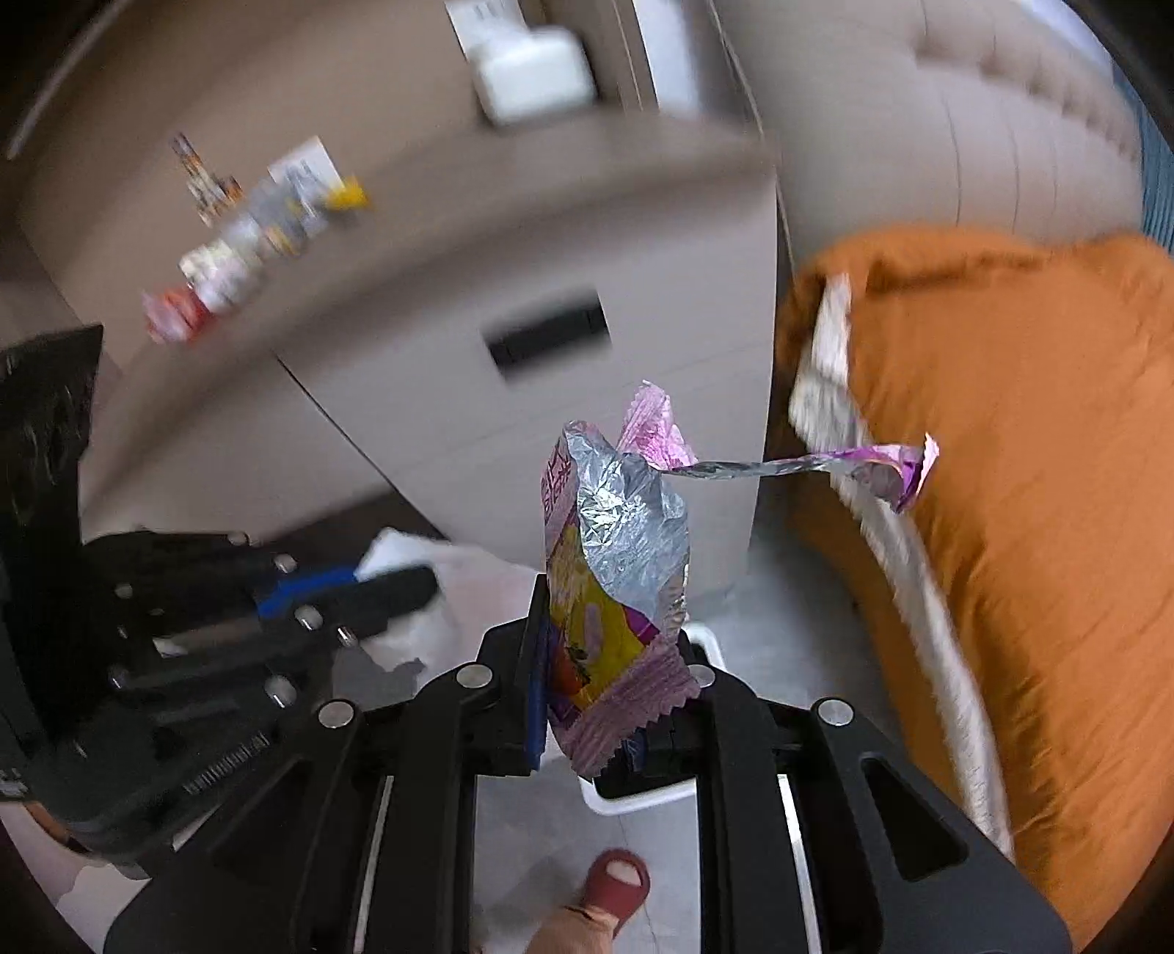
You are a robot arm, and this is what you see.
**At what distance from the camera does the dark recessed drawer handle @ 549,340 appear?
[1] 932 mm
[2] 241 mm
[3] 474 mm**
2

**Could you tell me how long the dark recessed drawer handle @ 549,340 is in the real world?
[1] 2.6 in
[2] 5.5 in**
1

